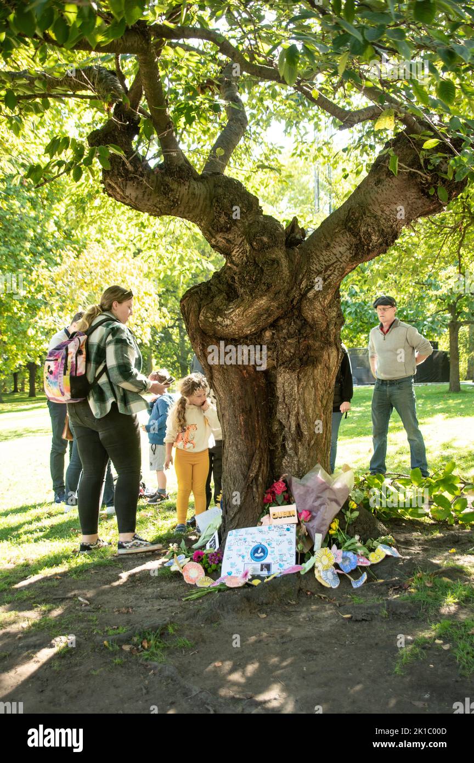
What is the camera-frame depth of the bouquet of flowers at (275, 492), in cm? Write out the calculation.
Edge pixels: (263, 498), (289, 490)
Physical size parallel to the image plane ≈ 23.2 cm
Size in pixels = sqrt((289 - 263)^2 + (498 - 490)^2) = 27 px
Focal length ≈ 600 px
Distance from the camera = focal length * physical size / size in pixels = 600 * 23.2 / 27 = 515.6 cm
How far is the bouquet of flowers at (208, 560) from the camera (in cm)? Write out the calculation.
Edge pixels: (190, 558), (222, 558)
Physical size parallel to the image plane ≈ 26.6 cm
Size in pixels = 222 - 190 = 32 px
Distance from the camera = focal length * physical size / size in pixels = 600 * 26.6 / 32 = 498.8 cm
